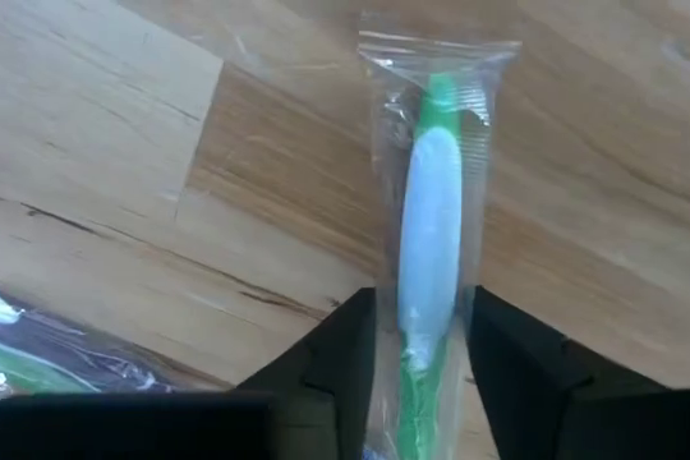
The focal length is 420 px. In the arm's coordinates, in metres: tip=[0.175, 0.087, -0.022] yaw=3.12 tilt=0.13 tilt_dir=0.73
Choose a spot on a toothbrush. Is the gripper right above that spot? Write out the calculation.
Toothbrush: at (432, 211)
Spot straight below the gripper: (428, 300)
Error right in the picture ≈ -0.001 m
Error up in the picture ≈ 0.029 m
Picture right, in the arm's axes = (cos(yaw), sin(yaw)) = (cos(3.12), sin(3.12)) = (-1.000, 0.022)
Picture up, in the arm's axes = (-sin(yaw), cos(yaw)) = (-0.022, -1.000)
Move = error right × picture right + error up × picture up = -0.001 × (-1.000, 0.022) + 0.029 × (-0.022, -1.000) = (0.000, -0.029) m
Goal = tip + move = (0.175, 0.087) + (0.000, -0.029) = (0.175, 0.058) m
Length of the move = √(0.000² + (-0.029)²) = 0.029 m
Lined up (within 0.02 m)? 0.029 ≥ 0.02, so no
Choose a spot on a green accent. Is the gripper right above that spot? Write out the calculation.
Green accent: at (437, 109)
Spot straight below the gripper: (428, 300)
Error right in the picture ≈ -0.001 m
Error up in the picture ≈ 0.050 m
Picture right, in the arm's axes = (cos(yaw), sin(yaw)) = (cos(3.12), sin(3.12)) = (-1.000, 0.022)
Picture up, in the arm's axes = (-sin(yaw), cos(yaw)) = (-0.022, -1.000)
Move = error right × picture right + error up × picture up = -0.001 × (-1.000, 0.022) + 0.050 × (-0.022, -1.000) = (0.000, -0.050) m
Goal = tip + move = (0.175, 0.087) + (0.000, -0.050) = (0.175, 0.037) m
Length of the move = √(0.000² + (-0.050)²) = 0.050 m
Lined up (within 0.02 m)? 0.050 ≥ 0.02, so no
